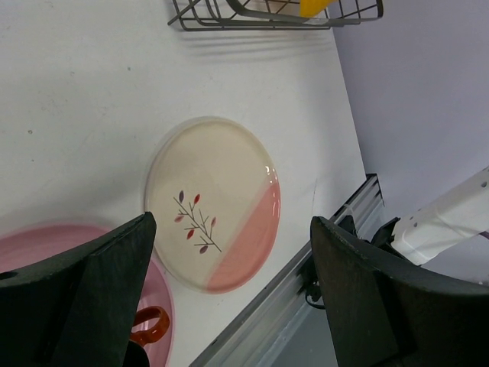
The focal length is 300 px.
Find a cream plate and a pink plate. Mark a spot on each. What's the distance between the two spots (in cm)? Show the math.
Cream plate: at (212, 190), depth ~ 36.1 cm
Pink plate: at (27, 246), depth ~ 22.0 cm
Offset across the image ~ 13.0 cm
Depth offset = 36.1 - 22.0 = 14.1 cm
Straight-line distance = sqrt(offset across the image**2 + depth offset**2) = sqrt(13.0**2 + 14.1**2) = 19.2 cm
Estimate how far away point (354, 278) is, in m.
0.09
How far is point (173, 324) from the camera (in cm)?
31.6
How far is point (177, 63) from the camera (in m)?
0.34
